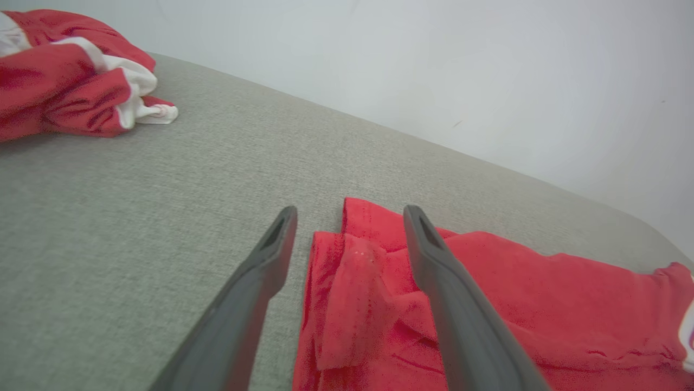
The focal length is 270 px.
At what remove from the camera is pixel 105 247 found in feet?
0.429

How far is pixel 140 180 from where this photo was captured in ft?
0.541

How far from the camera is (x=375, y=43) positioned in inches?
17.82

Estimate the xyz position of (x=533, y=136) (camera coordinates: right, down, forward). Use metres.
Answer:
(0.392, -0.152, 0.550)

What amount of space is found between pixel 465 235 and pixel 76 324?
238 millimetres

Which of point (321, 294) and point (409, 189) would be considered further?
point (409, 189)

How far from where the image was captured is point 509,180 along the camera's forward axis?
0.370m

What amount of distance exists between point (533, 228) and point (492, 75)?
0.342m

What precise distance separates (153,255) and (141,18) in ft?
1.707

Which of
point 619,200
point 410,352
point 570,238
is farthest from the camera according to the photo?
point 619,200

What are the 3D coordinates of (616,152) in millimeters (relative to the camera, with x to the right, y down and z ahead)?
(601, -124, 566)

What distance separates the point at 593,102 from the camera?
50.3 centimetres

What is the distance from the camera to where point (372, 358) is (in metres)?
0.131

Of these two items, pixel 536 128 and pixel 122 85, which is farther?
pixel 536 128

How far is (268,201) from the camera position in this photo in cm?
18.4

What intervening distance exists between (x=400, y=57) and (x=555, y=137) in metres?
0.376

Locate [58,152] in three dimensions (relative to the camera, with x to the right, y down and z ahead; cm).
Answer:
(-18.7, -3.5, 16.0)

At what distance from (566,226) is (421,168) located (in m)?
0.197

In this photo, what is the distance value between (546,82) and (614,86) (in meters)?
0.138

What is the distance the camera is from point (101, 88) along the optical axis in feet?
0.532

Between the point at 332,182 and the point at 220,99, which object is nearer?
the point at 332,182

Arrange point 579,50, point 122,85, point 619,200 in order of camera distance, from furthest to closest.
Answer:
1. point 619,200
2. point 579,50
3. point 122,85

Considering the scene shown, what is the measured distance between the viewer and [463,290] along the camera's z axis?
0.236 feet
